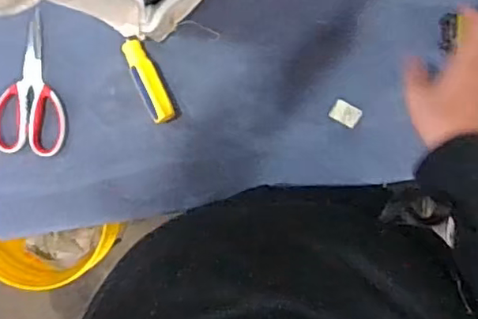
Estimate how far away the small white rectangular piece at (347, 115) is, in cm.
74.2
